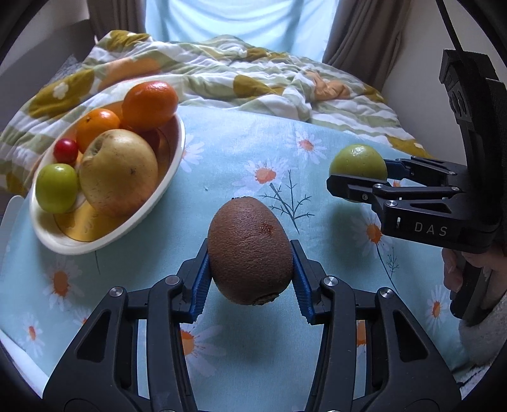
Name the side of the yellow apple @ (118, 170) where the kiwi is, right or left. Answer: right
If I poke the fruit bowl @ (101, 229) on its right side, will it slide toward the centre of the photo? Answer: no
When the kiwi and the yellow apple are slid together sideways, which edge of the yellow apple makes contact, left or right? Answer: right
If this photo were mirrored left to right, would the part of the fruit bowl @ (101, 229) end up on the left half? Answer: no
